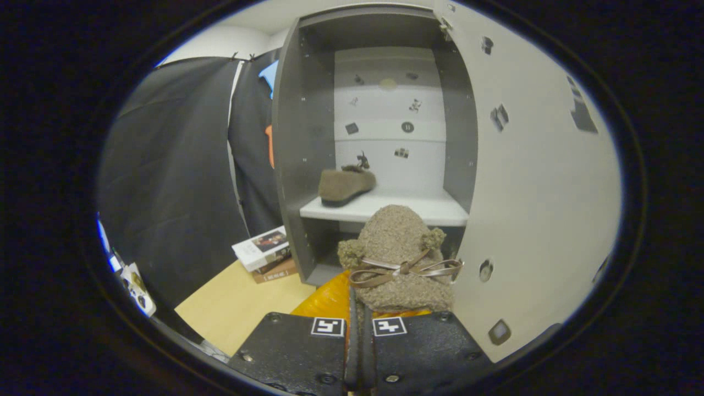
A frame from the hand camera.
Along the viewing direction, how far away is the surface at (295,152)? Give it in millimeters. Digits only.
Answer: 343
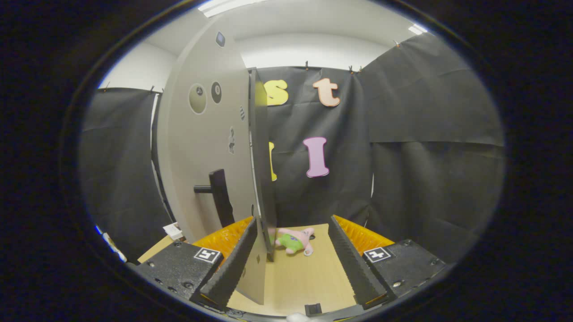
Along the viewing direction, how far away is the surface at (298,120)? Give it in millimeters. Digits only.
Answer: 993
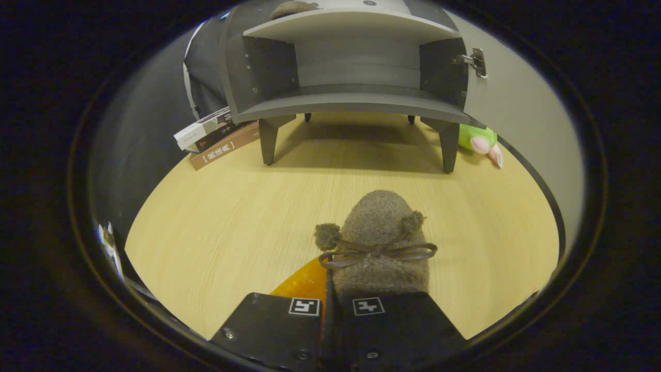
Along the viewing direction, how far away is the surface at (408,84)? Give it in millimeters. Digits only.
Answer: 338
